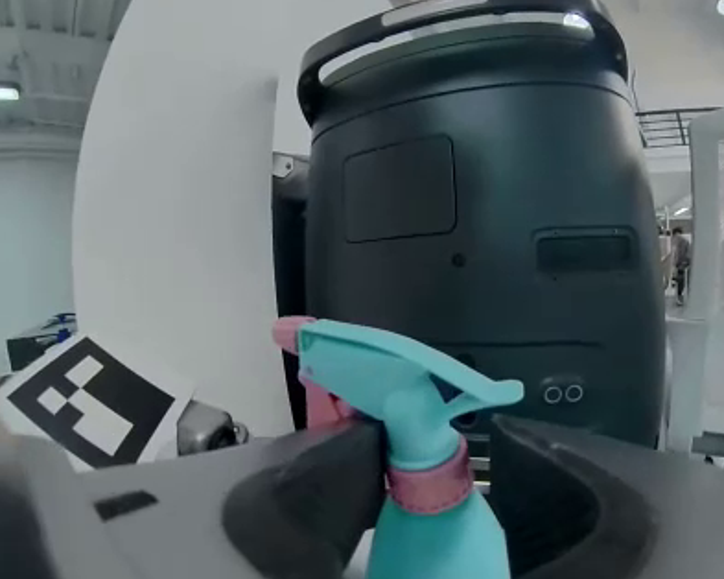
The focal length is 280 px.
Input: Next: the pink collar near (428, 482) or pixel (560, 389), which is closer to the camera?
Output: the pink collar near (428, 482)
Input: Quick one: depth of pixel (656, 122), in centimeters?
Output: 264.2 centimeters
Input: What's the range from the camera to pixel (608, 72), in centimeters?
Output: 20.7 centimeters
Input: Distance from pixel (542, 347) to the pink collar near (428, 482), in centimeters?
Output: 24.7 centimeters
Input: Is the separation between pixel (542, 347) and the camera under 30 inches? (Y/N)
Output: Y
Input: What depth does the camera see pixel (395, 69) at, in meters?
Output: 0.324 meters
